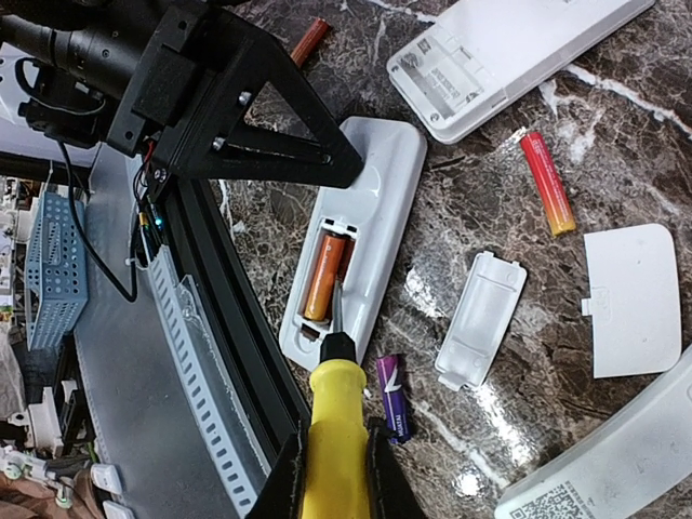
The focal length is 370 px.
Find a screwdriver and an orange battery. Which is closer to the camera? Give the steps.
Screwdriver: at (335, 494), depth ≈ 6.4 cm
Orange battery: at (332, 243), depth ≈ 17.6 cm
Comparison: 6.4 < 17.6
Closer to the camera: screwdriver
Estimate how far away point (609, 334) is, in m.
0.107
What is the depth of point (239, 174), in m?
0.152
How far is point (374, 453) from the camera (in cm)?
7.5
